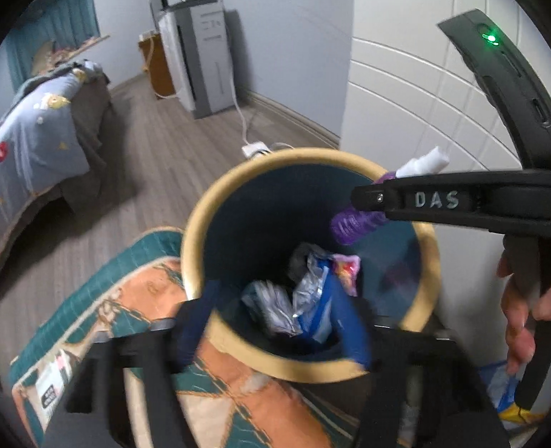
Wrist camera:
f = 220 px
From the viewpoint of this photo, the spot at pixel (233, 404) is 5.3 inches away.
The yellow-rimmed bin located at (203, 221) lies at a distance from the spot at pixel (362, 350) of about 7.7 inches.
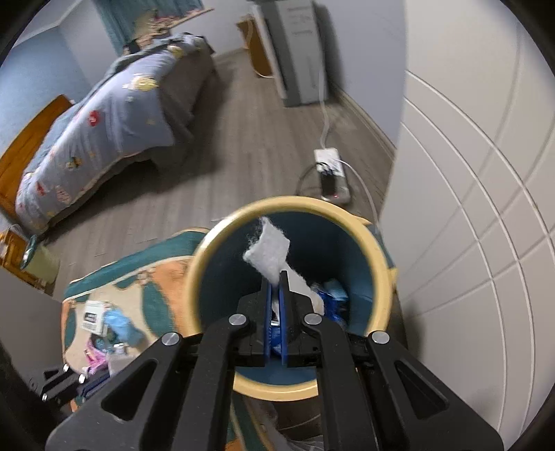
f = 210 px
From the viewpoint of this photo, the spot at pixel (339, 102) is 35.0 inches away.
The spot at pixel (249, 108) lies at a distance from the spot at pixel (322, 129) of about 19.5 inches.
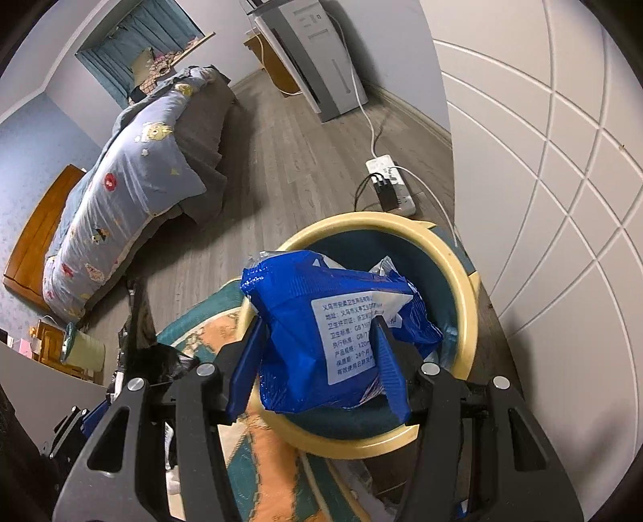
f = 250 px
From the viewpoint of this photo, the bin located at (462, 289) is 7.4 inches away.
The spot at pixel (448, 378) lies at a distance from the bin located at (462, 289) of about 5.8 inches.
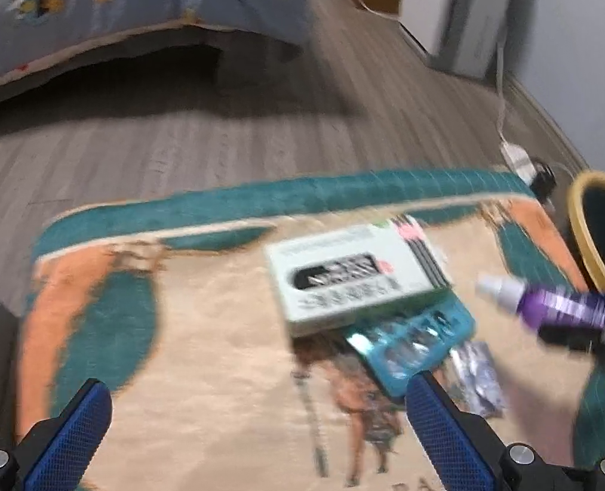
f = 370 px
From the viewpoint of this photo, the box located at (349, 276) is 10.0 inches away.
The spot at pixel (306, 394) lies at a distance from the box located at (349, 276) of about 3.3 inches.
